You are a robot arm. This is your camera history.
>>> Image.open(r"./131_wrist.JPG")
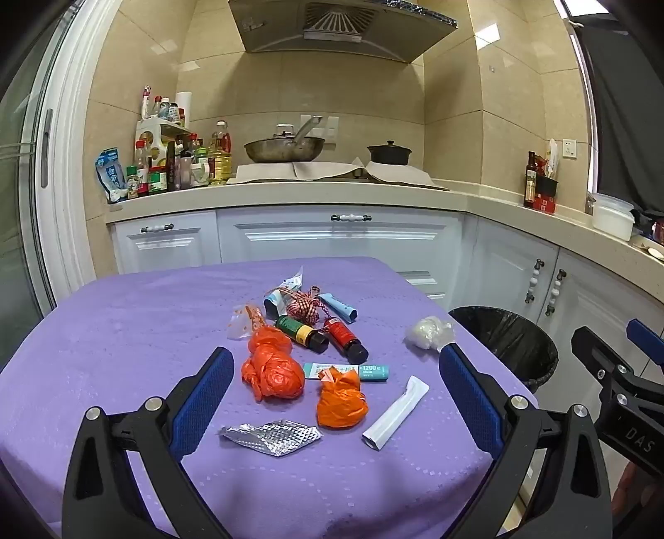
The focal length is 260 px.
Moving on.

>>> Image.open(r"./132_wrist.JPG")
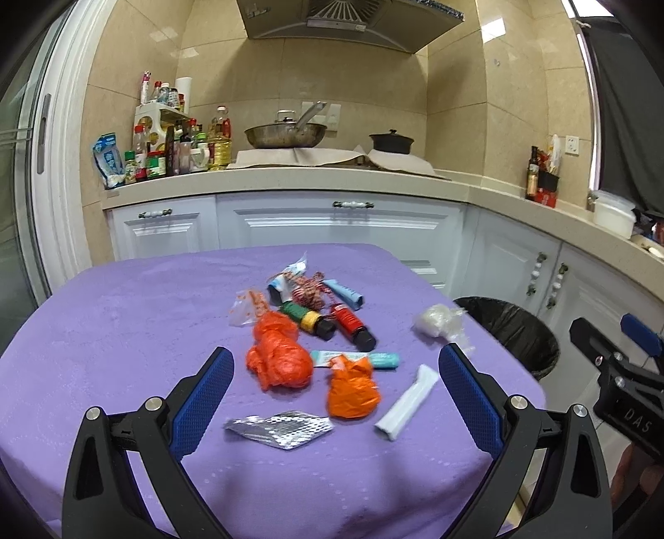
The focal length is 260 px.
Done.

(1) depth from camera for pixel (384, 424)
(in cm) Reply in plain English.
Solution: 17.3 centimeters.
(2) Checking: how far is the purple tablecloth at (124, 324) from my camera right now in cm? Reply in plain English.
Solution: About 25.9 centimeters.
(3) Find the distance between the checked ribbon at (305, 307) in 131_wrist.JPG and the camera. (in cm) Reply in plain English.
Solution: 32.4 centimeters.
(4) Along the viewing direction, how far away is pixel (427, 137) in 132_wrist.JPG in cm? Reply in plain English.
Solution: It's about 116.0 centimeters away.
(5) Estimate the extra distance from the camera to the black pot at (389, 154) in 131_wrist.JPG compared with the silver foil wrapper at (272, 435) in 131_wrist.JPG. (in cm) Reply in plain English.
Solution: Estimated 75.5 centimeters.
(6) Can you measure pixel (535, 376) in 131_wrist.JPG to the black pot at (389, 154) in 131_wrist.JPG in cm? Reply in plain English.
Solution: My estimate is 91.4 centimeters.
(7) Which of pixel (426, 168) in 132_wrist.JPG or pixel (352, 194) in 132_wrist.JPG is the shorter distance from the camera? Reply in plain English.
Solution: Pixel (352, 194) in 132_wrist.JPG sits closer.
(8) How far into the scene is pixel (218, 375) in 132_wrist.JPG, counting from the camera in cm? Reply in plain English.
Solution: That's 9.3 centimeters.
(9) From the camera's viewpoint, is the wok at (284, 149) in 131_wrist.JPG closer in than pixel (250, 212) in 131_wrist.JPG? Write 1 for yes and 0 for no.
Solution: 0
